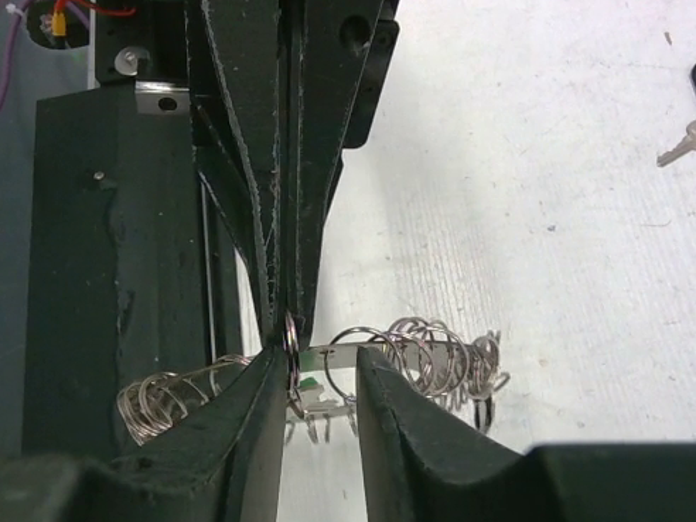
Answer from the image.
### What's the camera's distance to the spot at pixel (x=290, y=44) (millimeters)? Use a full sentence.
From the viewpoint of this photo, the spot at pixel (x=290, y=44) is 137 mm away.

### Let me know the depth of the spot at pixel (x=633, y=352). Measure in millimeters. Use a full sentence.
The spot at pixel (x=633, y=352) appears at a camera distance of 353 mm.

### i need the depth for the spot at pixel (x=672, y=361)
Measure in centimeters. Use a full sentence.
The spot at pixel (x=672, y=361) has a depth from the camera of 34.9 cm.

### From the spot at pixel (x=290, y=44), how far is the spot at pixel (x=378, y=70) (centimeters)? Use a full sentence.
Taking depth into account, the spot at pixel (x=290, y=44) and the spot at pixel (x=378, y=70) are 4.8 cm apart.

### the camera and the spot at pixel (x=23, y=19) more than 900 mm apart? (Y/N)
N

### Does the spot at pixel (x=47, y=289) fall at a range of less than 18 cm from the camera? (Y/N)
N

